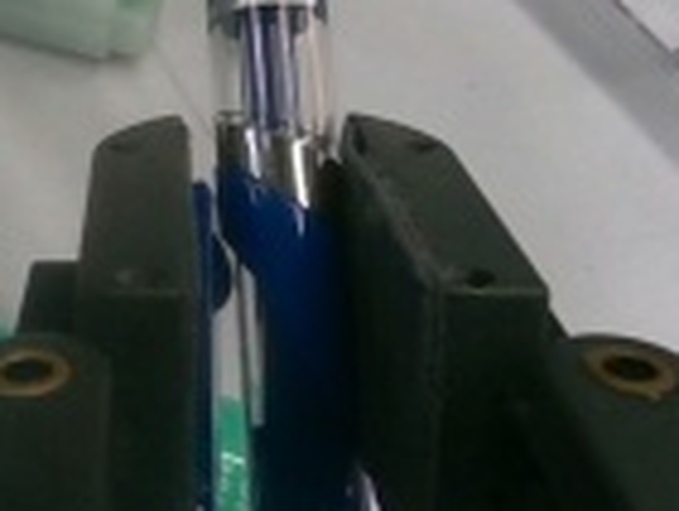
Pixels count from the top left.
Operator: depth of the surface at (561, 31)
Robot: About 24.6cm.
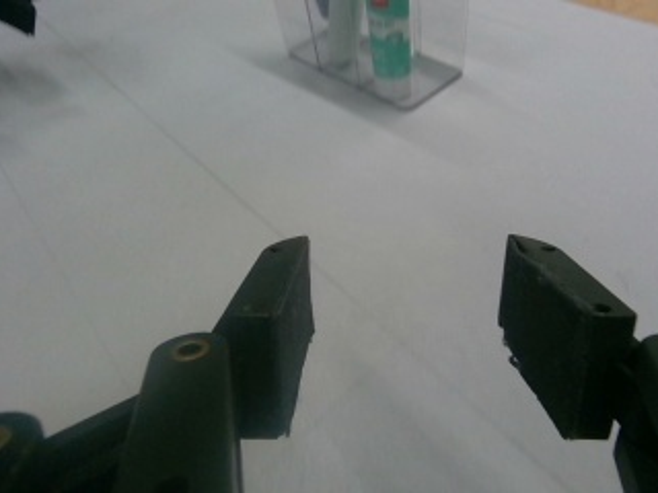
Operator: depth of the surface at (358, 233)
Robot: About 21.6cm.
